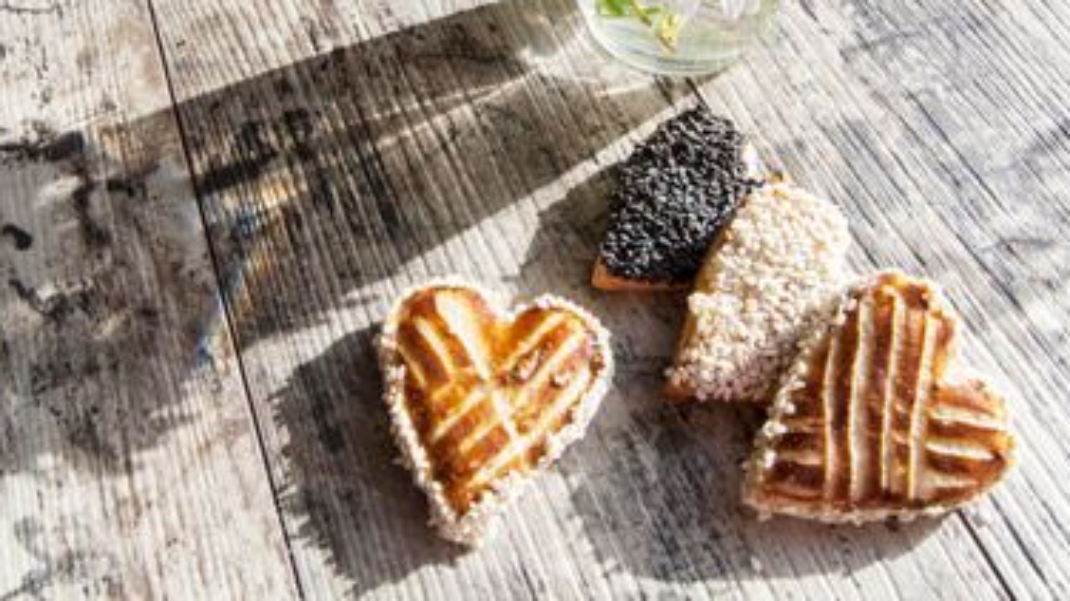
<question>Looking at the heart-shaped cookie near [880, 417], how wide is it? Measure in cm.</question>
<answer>roughly 6.1 cm</answer>
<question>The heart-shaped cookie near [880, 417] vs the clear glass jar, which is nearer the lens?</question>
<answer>the heart-shaped cookie</answer>
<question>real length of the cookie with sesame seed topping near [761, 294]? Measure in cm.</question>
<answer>roughly 5.6 cm</answer>
